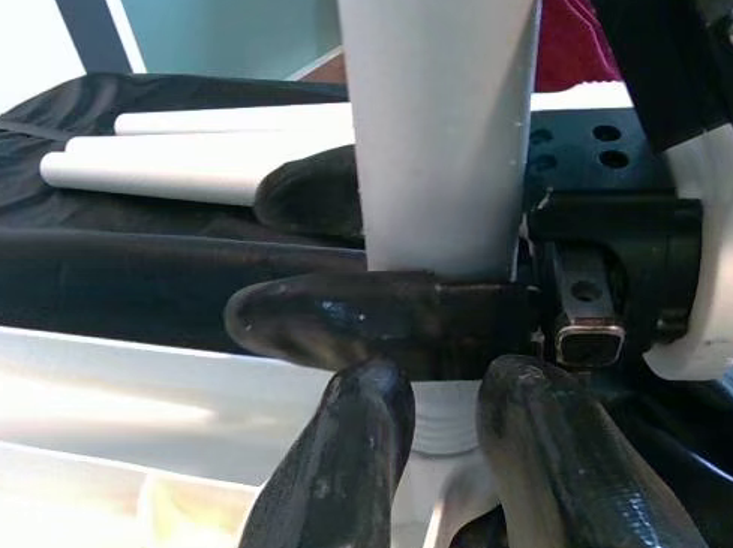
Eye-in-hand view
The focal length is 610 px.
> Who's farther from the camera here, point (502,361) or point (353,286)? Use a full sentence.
Measured from the camera, the farther of point (502,361) and point (353,286) is point (353,286).
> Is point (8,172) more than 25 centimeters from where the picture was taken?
yes
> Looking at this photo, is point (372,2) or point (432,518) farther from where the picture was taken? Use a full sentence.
In this photo, of point (372,2) and point (432,518), the more distant one is point (432,518).
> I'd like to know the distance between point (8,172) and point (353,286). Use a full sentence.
Measured in 3D, the distance from point (8,172) to point (353,286) is 56.8 centimeters.
